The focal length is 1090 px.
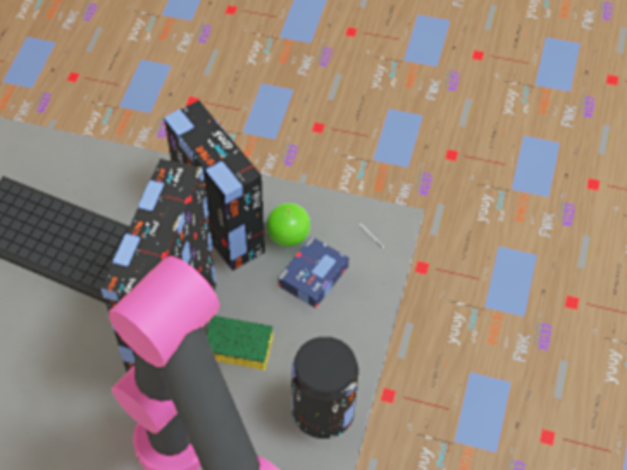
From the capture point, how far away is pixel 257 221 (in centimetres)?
155.7

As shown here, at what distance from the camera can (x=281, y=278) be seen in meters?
1.584

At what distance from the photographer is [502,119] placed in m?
2.731

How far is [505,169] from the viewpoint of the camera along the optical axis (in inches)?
104.28

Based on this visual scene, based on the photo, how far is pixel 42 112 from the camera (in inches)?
107.65

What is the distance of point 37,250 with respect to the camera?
1.616 m

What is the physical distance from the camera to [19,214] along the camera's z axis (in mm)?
1652

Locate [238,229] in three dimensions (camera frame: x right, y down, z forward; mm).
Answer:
(-106, -7, 1542)

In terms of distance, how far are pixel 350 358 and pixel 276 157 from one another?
1.335 meters

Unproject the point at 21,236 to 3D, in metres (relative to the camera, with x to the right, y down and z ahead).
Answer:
(-0.444, 0.002, 1.630)

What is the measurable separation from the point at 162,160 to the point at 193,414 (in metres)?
0.397

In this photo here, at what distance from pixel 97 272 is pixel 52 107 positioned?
1258 mm

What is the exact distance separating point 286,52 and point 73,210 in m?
1.300

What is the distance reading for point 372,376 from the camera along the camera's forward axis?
5.024 feet
